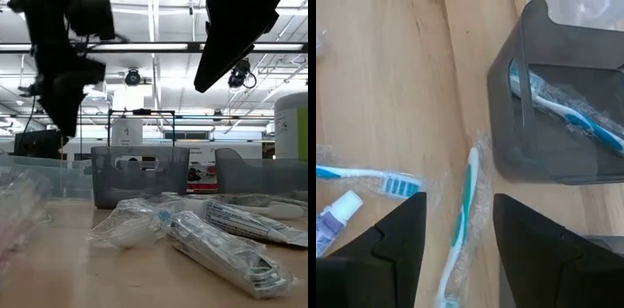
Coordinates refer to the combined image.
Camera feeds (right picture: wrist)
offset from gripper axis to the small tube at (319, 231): 10 centimetres left, 7 centimetres down
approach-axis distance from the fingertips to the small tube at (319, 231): 7 centimetres
